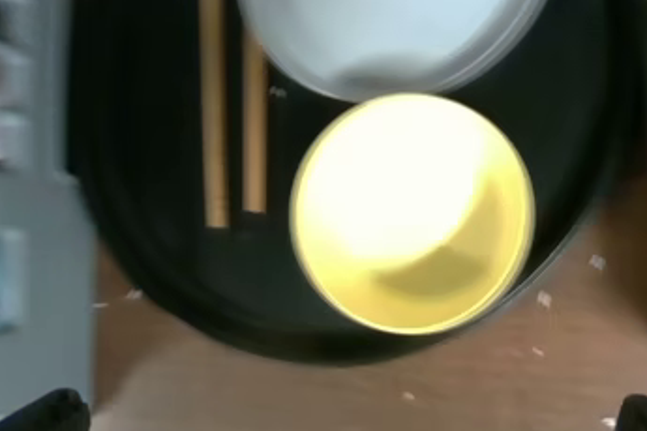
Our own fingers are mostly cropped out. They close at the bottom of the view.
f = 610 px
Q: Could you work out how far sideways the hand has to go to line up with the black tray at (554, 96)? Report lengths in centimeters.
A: Right by 11.1 centimeters.
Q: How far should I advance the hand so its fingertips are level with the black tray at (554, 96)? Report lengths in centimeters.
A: 25.5 centimeters.
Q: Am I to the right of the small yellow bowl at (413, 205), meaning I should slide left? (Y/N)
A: N.
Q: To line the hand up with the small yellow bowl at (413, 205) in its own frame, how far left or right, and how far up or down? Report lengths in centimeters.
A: Right by 3.6 centimeters, down by 7.7 centimeters.
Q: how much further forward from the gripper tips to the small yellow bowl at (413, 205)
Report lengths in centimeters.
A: 24.7 centimeters.
